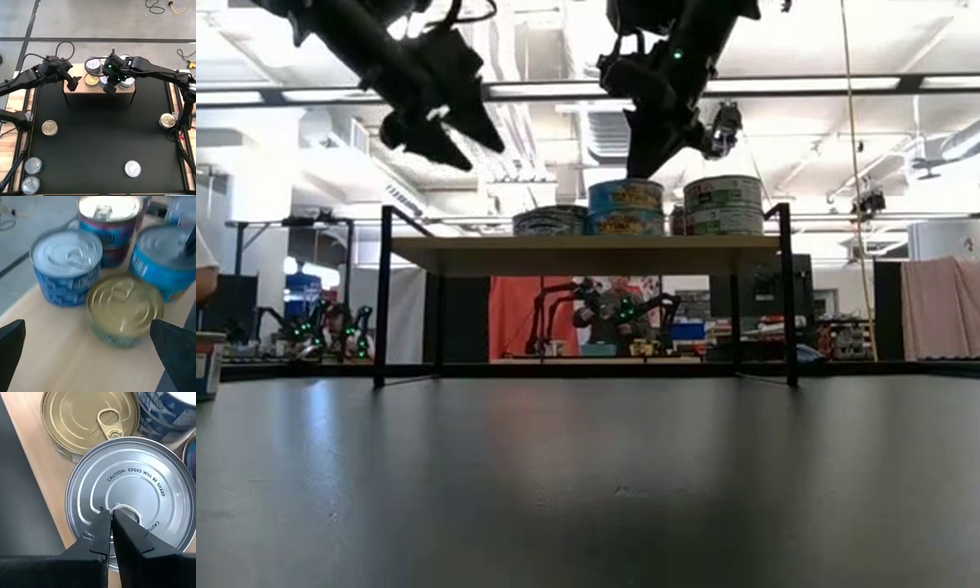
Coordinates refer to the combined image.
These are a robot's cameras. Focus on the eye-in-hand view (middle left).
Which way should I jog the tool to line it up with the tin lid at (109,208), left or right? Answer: right
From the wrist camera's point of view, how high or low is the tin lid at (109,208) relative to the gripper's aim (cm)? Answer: up: 8.3
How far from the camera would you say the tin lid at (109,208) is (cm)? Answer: 22.2
